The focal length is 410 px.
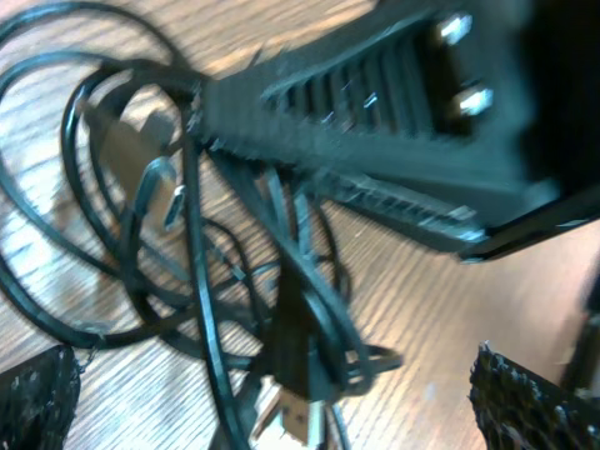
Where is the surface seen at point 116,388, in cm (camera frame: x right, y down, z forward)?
(-8.3, 7.4, 17.8)

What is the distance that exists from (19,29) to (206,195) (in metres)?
0.12

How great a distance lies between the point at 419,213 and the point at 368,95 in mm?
33

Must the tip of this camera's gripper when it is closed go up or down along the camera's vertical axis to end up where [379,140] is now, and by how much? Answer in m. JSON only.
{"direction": "up", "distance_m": 0.053}

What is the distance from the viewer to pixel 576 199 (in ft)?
0.29

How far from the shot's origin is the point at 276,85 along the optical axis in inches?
3.91

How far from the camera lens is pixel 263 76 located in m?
0.10

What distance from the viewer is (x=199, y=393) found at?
0.20 m

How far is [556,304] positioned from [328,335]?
0.37 m

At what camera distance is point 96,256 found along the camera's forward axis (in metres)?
0.18

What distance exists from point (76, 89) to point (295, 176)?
0.489ft

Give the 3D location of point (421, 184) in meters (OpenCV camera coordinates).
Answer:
(0.028, -0.009, 0.094)

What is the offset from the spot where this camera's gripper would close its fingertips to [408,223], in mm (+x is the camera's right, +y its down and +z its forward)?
(35, -34, 19)

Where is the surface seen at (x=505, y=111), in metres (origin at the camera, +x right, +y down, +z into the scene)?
(0.045, -0.025, 0.092)

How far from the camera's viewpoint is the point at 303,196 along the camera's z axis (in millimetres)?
106

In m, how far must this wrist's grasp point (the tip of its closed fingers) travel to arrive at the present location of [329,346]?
0.01

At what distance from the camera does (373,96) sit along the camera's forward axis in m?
0.10

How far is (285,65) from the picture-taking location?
3.97 inches

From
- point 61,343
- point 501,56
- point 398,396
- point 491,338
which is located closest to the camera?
point 501,56

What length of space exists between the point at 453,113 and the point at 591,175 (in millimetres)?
31

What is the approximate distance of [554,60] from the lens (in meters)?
0.09

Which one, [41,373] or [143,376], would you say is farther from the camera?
[143,376]

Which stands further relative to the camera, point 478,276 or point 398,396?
point 478,276

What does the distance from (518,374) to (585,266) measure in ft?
1.41

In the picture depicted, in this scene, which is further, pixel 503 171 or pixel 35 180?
pixel 35 180

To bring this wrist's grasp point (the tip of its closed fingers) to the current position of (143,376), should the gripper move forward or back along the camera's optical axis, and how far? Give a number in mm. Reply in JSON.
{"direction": "forward", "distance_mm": 90}

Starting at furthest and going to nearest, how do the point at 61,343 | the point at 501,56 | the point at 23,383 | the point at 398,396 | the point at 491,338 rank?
the point at 491,338 → the point at 398,396 → the point at 61,343 → the point at 501,56 → the point at 23,383
